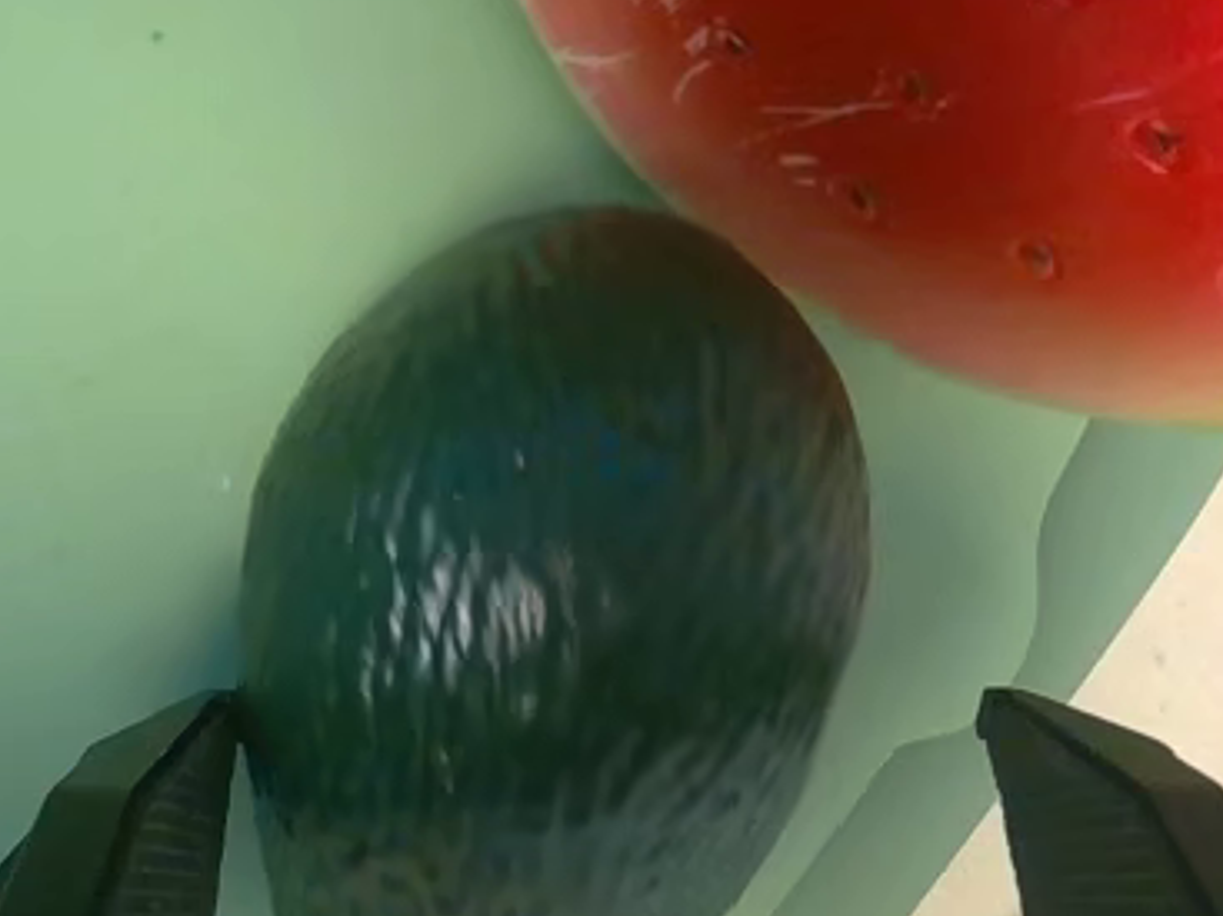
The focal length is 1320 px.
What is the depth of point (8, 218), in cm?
12.6
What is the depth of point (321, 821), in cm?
11.9
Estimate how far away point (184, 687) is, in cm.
14.2
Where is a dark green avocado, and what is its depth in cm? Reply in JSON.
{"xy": [554, 594], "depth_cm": 10.7}
